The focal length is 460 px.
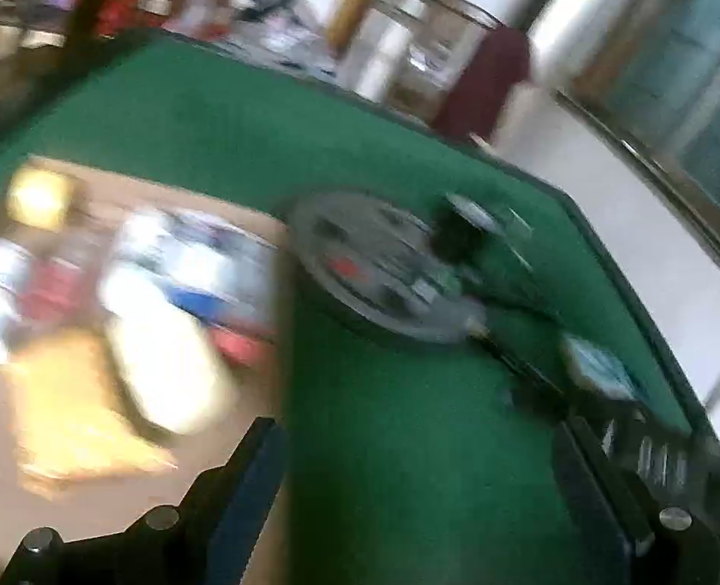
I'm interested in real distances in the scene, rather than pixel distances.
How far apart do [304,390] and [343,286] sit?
107 mm

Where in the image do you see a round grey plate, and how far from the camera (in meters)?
[389, 265], 0.403 meters

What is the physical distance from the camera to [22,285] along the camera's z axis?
8.83 inches

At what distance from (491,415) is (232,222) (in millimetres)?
226

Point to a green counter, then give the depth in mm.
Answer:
[412,475], 254 mm

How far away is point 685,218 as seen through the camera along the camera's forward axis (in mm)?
1202

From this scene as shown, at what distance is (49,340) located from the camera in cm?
18.3

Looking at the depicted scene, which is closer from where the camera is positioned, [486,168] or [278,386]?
[278,386]

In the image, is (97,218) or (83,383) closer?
(83,383)

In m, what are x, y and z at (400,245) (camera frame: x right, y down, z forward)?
(0.038, -0.045, 0.435)

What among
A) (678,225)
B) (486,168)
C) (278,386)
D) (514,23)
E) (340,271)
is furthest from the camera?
(514,23)

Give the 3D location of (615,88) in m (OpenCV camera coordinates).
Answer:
(1.172, -0.987, 1.786)

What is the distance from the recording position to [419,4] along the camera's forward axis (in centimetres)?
181.7

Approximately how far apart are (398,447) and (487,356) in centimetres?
13.5

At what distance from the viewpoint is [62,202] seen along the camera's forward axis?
24.9 centimetres

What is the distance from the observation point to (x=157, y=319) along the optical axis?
0.736ft

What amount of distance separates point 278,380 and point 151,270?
0.097 m

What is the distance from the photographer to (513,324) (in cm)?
42.0

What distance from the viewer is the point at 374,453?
25.7 cm
